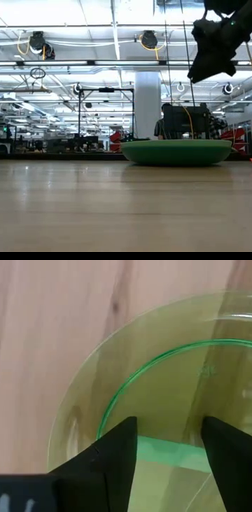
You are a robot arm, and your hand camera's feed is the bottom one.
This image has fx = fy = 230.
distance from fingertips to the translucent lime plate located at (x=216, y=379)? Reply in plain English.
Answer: The straight-line distance between the gripper tips and the translucent lime plate located at (x=216, y=379) is 3.2 centimeters.
